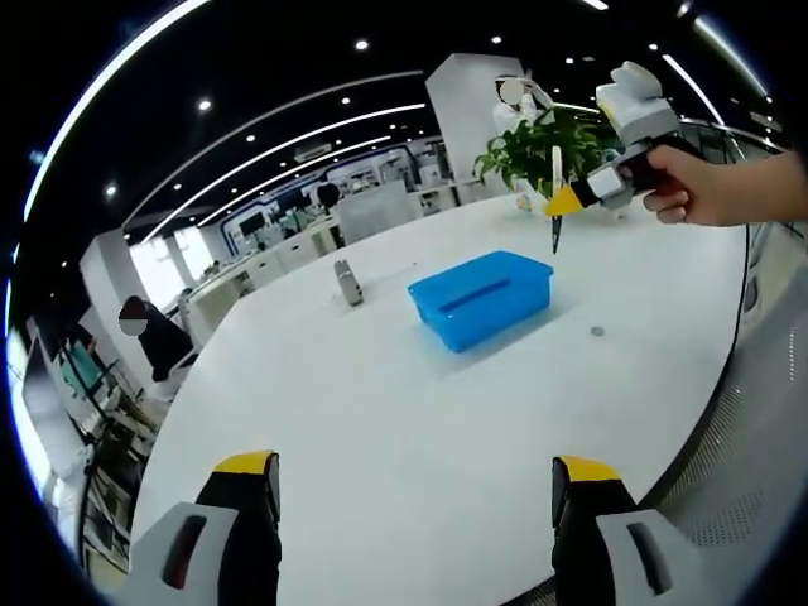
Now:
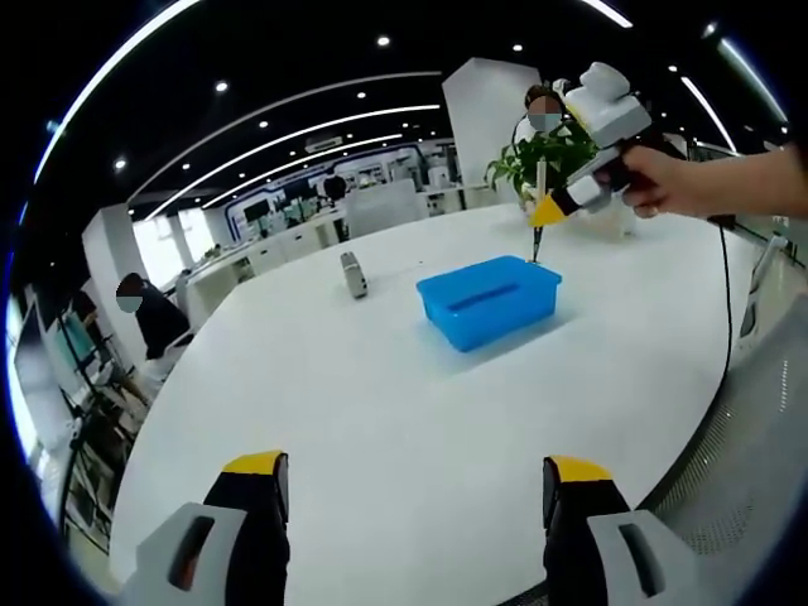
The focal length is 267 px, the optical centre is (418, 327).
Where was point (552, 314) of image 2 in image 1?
[547, 307]
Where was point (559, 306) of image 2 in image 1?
[554, 298]
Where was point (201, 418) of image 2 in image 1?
[209, 436]
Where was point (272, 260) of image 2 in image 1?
[271, 273]
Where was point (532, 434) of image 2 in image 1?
[529, 432]
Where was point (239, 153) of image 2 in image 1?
[229, 169]
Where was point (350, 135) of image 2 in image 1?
[339, 141]
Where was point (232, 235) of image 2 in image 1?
[230, 250]
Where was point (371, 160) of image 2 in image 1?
[362, 165]
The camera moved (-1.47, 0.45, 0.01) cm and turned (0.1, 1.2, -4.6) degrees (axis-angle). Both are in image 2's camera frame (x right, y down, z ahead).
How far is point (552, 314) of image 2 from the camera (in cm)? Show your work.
Same point in image 1: (547, 307)
Lens distortion: too large to triangulate
Estimated depth: about 33.5 cm
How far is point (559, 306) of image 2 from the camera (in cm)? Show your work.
Same point in image 1: (554, 298)
Lens distortion: too large to triangulate
Estimated depth: about 35.0 cm
